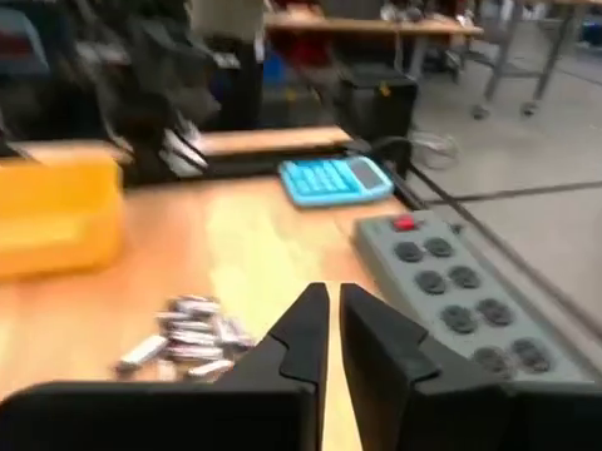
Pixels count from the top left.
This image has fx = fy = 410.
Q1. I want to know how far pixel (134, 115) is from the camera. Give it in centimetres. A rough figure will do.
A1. 54

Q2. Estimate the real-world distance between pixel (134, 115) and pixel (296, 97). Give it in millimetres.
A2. 1572

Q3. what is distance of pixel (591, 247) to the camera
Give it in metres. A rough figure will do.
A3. 1.89

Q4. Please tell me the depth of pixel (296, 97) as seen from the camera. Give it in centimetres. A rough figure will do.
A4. 202

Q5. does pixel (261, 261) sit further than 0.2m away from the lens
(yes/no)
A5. Yes.

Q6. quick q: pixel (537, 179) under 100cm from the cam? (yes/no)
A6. No.

